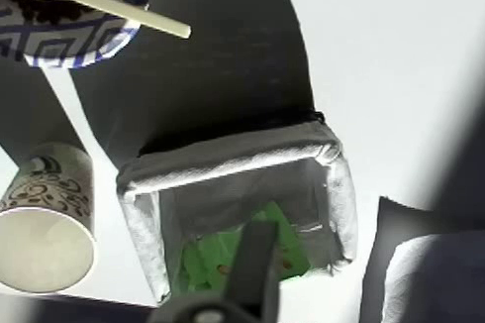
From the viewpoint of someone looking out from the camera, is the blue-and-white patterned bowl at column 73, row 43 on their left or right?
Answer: left
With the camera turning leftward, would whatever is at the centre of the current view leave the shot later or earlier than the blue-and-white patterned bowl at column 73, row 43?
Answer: earlier
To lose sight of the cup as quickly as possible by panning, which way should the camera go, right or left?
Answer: right
